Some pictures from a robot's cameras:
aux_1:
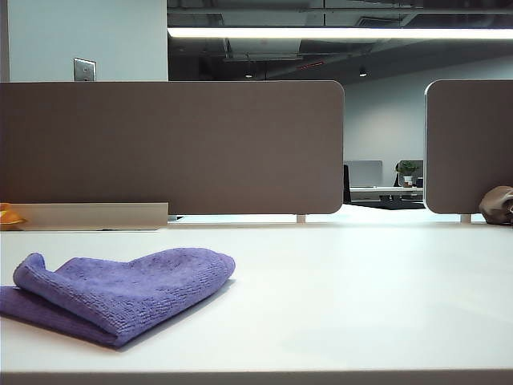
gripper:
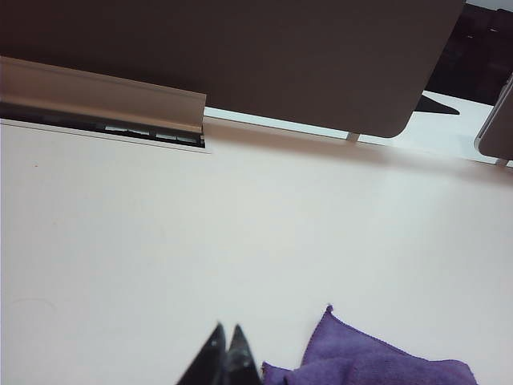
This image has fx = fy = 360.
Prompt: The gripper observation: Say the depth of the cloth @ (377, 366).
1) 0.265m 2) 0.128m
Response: 1)

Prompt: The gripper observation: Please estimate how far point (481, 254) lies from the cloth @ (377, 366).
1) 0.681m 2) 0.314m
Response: 2)

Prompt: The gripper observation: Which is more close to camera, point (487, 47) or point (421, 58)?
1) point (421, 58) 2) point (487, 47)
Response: 1)

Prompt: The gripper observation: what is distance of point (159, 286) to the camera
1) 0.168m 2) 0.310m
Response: 2)

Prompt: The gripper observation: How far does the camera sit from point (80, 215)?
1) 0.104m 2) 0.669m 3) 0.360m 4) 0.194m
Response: 3)

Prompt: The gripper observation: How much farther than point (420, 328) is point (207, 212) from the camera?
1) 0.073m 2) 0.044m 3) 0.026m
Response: 1)

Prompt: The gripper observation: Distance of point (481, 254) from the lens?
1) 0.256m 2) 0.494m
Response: 2)

